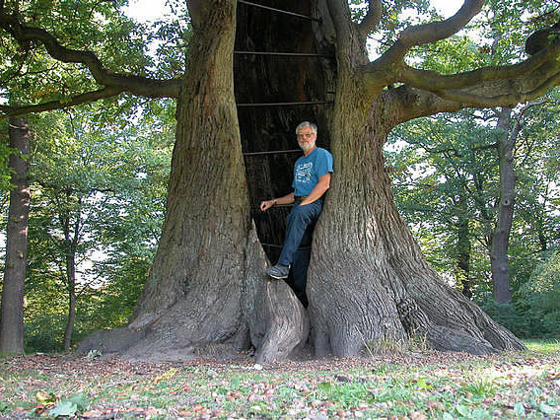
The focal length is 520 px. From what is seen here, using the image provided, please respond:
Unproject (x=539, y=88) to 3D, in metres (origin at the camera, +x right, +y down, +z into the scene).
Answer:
(3.25, -1.53, 6.47)

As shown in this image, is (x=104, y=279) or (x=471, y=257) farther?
(x=471, y=257)

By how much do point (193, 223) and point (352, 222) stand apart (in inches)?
76.3

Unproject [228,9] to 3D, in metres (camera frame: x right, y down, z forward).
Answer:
(-0.64, -2.49, 6.47)

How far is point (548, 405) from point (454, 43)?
10.9 meters

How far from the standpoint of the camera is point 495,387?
308 centimetres

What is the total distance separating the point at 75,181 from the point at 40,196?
180 centimetres

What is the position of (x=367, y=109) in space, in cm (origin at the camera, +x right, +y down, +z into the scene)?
(115, -132, 682)

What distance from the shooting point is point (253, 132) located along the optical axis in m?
7.86

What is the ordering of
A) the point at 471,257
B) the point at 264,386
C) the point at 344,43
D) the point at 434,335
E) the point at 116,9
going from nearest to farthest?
the point at 264,386
the point at 434,335
the point at 344,43
the point at 116,9
the point at 471,257

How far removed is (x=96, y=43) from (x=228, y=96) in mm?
6196

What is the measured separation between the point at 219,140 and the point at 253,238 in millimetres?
1310

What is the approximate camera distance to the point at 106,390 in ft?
11.3

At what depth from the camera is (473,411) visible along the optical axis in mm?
2527

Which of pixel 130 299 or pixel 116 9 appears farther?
pixel 130 299

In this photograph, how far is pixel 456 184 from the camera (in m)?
21.2

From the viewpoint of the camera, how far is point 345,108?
6747 millimetres

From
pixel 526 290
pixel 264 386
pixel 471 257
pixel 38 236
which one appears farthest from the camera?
pixel 471 257

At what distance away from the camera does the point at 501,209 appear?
18971 millimetres

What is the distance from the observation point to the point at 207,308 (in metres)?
5.85

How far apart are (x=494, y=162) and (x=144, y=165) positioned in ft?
46.1

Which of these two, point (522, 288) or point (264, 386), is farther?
point (522, 288)

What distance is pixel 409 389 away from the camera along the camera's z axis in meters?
3.06
